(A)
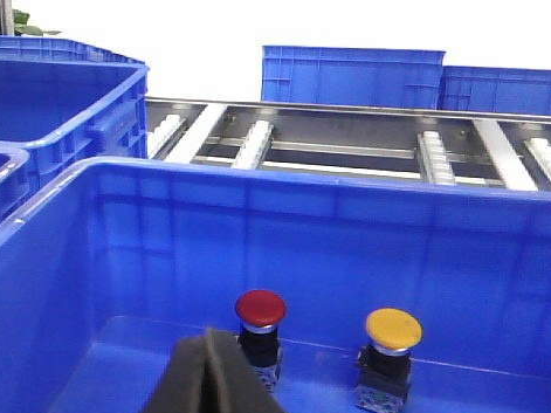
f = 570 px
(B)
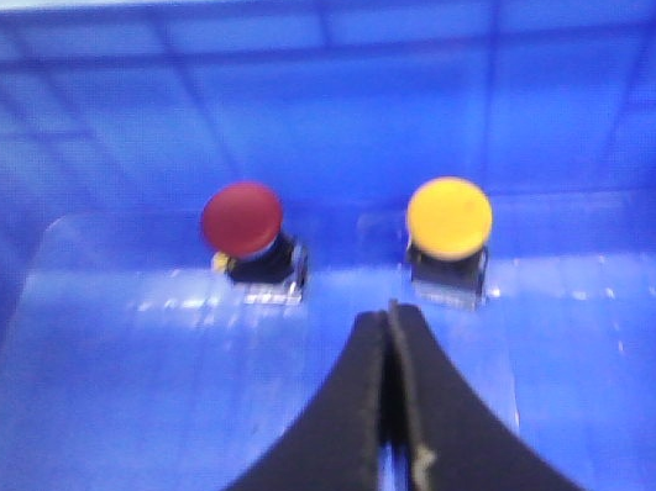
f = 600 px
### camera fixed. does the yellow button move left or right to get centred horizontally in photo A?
left

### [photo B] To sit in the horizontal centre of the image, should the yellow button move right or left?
left

